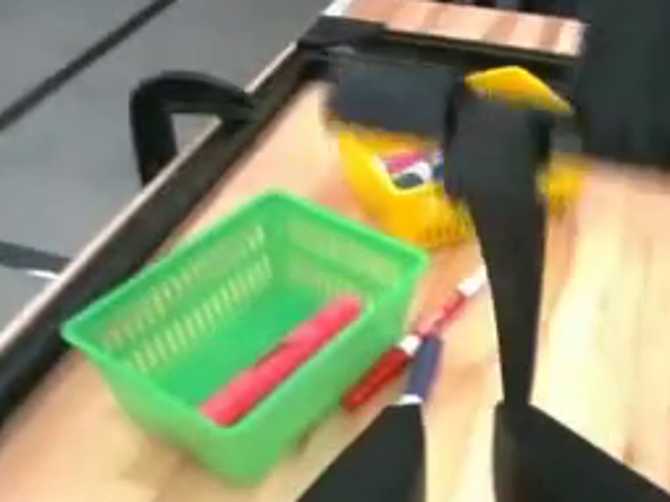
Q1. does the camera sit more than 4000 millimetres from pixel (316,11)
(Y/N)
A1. N

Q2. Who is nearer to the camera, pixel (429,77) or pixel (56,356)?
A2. Pretty sure it's pixel (429,77).

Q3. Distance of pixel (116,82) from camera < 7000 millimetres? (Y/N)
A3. Y

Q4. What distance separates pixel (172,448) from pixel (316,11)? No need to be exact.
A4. That's roughly 2792 millimetres.

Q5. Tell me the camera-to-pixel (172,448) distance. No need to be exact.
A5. Looks like 418 millimetres.

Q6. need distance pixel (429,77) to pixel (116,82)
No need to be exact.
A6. approx 2610 millimetres

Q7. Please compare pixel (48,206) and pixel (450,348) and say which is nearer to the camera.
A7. The nearer one is pixel (450,348).

